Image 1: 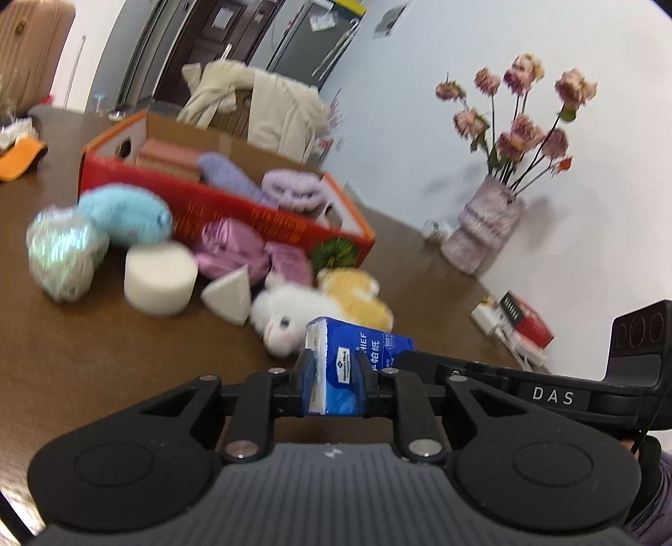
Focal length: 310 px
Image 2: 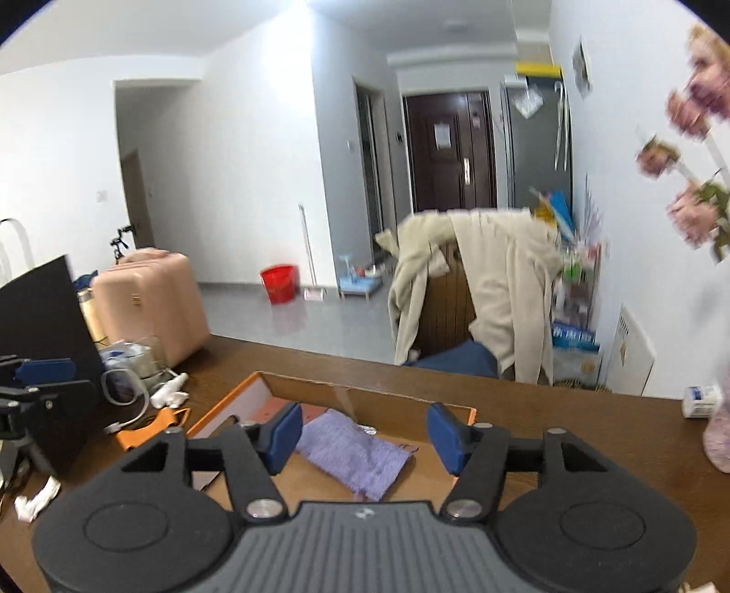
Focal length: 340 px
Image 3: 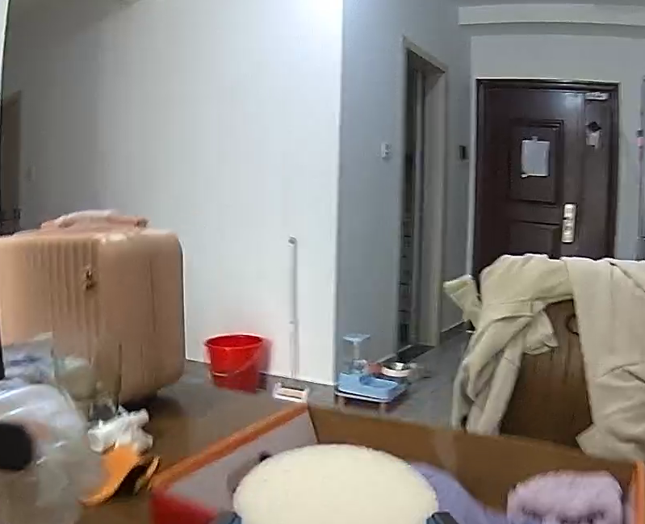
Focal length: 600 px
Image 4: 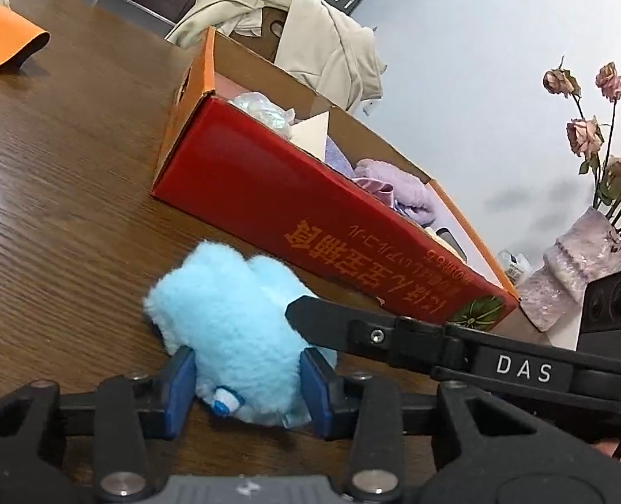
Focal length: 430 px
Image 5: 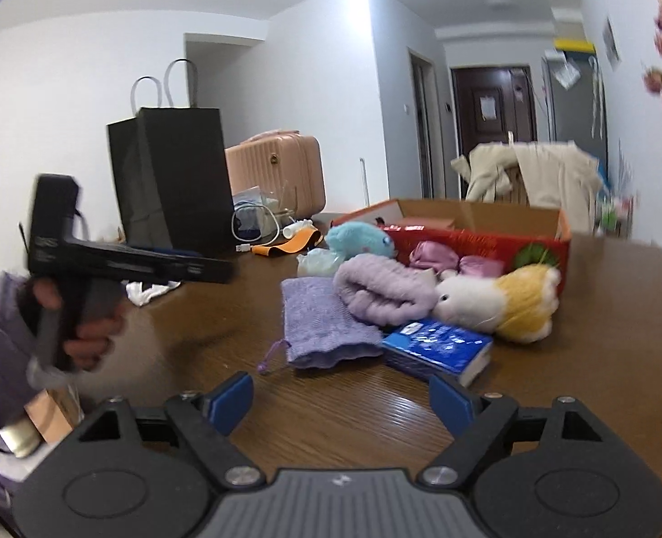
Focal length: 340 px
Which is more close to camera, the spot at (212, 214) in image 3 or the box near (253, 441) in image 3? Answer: The box near (253, 441) in image 3
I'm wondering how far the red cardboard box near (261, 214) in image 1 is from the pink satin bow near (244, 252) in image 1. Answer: 0.054 metres
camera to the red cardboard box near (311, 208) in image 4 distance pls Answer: 0.253 metres
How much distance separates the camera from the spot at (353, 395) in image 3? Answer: 2.960 metres
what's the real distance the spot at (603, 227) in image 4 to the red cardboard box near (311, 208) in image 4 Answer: 0.664 metres
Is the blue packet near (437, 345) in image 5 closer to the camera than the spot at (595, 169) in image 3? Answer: Yes
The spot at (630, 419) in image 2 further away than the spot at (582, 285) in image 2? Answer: No
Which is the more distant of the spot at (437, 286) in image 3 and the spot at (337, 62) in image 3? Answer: The spot at (437, 286) in image 3
